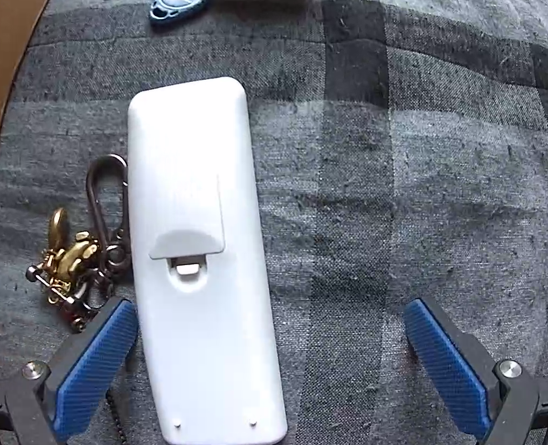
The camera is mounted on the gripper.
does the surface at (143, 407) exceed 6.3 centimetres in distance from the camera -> yes
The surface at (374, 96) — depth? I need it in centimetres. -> 11.9 centimetres
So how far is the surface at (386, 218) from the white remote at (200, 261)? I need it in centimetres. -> 6.6 centimetres
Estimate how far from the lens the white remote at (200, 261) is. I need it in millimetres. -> 101 millimetres
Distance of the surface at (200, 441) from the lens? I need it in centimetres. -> 9.5 centimetres
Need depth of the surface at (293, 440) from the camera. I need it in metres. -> 0.105 metres
